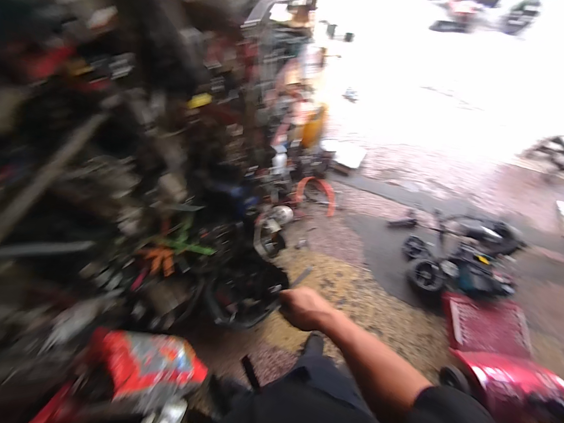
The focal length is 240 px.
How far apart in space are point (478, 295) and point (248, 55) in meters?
1.466

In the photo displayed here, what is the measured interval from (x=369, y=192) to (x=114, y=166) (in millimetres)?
1412

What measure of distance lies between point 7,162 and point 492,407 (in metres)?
1.685

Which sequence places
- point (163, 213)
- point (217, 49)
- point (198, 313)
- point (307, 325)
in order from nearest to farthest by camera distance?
point (307, 325) → point (217, 49) → point (163, 213) → point (198, 313)

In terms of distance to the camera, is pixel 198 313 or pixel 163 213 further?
pixel 198 313

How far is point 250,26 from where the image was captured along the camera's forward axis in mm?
622

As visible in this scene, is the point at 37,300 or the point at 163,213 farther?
the point at 163,213

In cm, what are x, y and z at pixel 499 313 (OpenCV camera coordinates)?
(108.6, 50.9, 120.9)

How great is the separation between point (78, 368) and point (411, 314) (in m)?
1.502

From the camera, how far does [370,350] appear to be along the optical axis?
390 millimetres

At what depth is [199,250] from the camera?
1.148m

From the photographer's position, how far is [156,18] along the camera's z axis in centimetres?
49.0

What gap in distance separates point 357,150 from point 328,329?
4.718 feet

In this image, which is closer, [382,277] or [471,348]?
[471,348]

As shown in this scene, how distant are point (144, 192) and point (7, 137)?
26.5 centimetres

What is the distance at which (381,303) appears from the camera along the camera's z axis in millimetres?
1350

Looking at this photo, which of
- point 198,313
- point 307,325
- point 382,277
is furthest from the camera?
point 382,277

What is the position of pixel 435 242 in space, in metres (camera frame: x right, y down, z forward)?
(0.902, 0.180, 1.424)

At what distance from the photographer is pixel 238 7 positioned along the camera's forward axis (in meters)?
0.595

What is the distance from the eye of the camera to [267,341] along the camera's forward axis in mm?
1237

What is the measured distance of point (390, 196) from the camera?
1.603 m

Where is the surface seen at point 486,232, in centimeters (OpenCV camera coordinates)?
(111.6, 11.6, 132.0)

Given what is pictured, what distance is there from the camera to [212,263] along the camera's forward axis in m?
1.192
